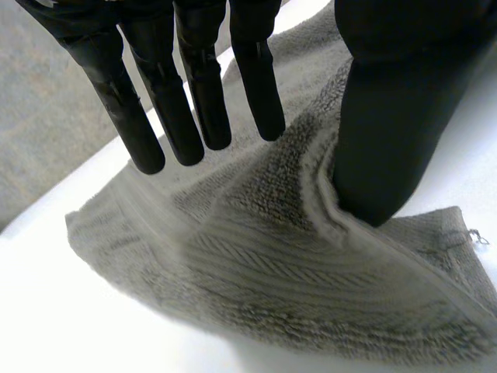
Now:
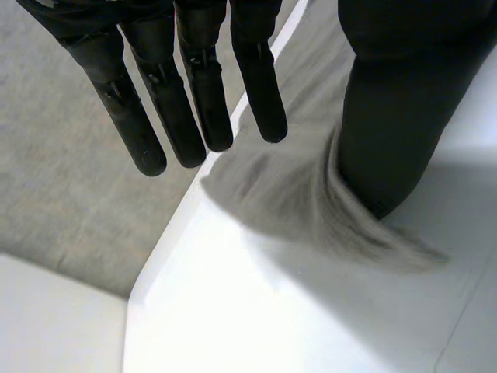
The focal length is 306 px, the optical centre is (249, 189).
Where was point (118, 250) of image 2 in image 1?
[5, 185]
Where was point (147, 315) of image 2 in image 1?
[9, 256]
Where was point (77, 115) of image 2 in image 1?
[0, 41]
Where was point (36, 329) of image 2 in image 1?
out of view
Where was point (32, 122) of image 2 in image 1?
out of view
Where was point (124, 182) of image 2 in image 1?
[33, 123]
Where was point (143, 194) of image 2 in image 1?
[50, 141]
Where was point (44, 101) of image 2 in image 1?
out of view
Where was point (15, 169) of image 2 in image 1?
out of view
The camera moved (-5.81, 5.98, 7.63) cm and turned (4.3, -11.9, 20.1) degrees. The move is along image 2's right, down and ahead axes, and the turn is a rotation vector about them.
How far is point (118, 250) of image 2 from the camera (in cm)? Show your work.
Match in image 1: (5, 185)
Lens distortion: small
Without the rotation = (5, 185) rotated by (-4.3, 11.9, -20.1) degrees = (107, 271)
Disparity in y = 271 - 250 = 21 px
Pixels from centre = 271 - 189 = 82 px
Depth = (focal length * move down - pixels from centre * move ahead) / disparity = (306 * 5.98 - 82 * 7.63) / 21 = (1829.88 - 625.66) / 21 = 1204.22 / 21 = 57.3 cm
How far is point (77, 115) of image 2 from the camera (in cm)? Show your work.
Match in image 1: (0, 41)
Lens distortion: small
Without the rotation = (0, 41) rotated by (-4.3, 11.9, -20.1) degrees = (70, 155)
Disparity in y = 155 - 115 = 40 px
Pixels from centre = 155 - 189 = -34 px
Depth = (focal length * move down - pixels from centre * move ahead) / disparity = (306 * 5.98 - (-34) * 7.63) / 40 = (1829.88 - (-259.42)) / 40 = 2089.3 / 40 = 52.2 cm
